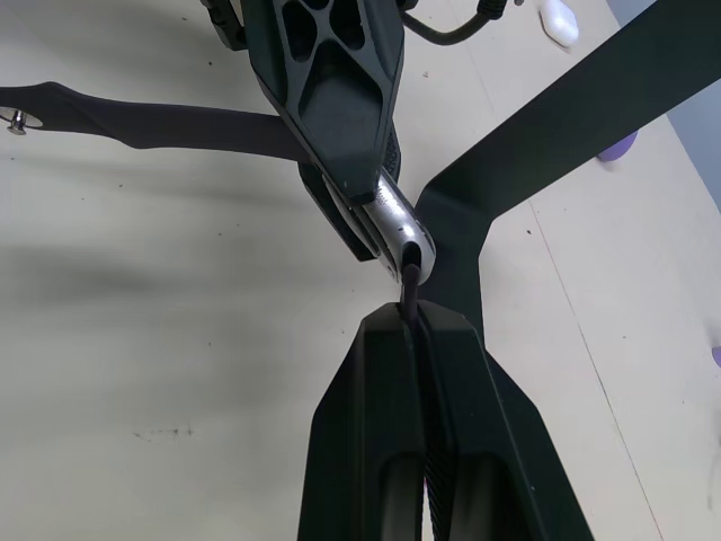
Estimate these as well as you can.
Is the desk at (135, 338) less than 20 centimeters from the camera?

yes

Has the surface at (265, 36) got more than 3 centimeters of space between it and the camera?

yes

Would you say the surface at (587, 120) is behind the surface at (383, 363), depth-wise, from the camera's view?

yes

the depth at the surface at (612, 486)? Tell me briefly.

The camera is 25.3 centimeters from the surface at (612, 486).

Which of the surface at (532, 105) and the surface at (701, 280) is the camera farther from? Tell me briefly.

Probably the surface at (701, 280).

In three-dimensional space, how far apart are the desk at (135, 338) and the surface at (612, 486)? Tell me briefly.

About 26.2 centimeters apart.

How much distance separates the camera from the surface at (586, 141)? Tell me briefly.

Its depth is about 19.0 centimeters.

